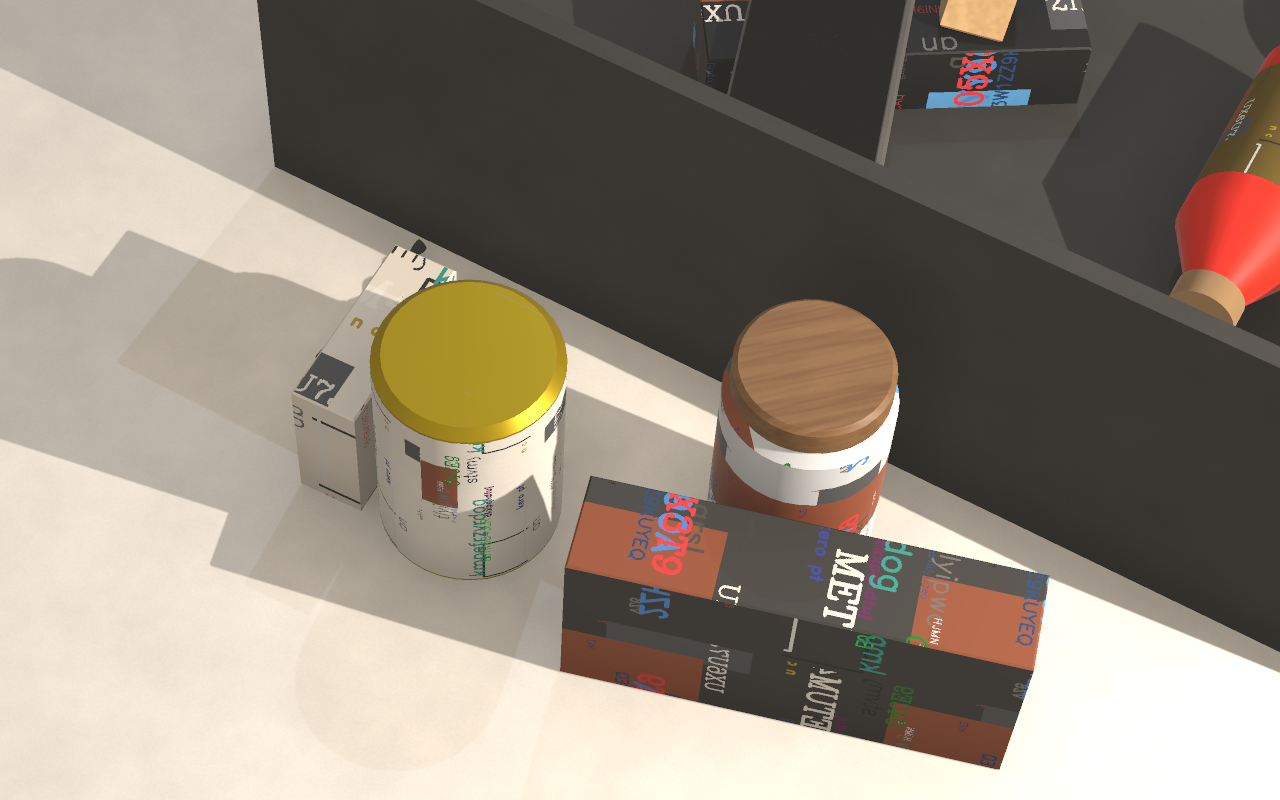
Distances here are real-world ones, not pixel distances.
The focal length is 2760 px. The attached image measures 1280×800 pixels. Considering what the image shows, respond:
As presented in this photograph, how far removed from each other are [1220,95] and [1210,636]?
0.281 meters

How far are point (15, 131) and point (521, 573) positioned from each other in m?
0.316

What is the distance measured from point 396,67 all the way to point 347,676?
0.801 ft

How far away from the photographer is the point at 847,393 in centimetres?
99.8

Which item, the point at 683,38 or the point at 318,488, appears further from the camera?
the point at 683,38

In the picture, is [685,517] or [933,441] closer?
[685,517]

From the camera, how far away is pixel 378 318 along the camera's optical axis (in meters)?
1.089

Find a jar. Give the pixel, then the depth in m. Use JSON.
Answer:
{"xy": [807, 416], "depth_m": 0.992}

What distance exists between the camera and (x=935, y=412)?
1098mm

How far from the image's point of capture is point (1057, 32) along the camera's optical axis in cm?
122.2

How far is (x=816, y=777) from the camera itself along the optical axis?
3.486ft

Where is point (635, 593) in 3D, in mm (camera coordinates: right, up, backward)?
(-2, -71, -1018)

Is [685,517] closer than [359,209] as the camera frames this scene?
Yes

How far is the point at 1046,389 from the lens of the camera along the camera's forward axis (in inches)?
41.31

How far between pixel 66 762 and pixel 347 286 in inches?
9.64

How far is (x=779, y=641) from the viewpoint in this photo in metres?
1.023

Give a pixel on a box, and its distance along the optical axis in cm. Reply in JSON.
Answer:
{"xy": [799, 622], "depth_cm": 100.8}

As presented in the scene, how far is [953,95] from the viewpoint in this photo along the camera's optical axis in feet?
4.059

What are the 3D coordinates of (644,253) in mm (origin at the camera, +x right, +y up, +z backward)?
(2, 59, -1118)
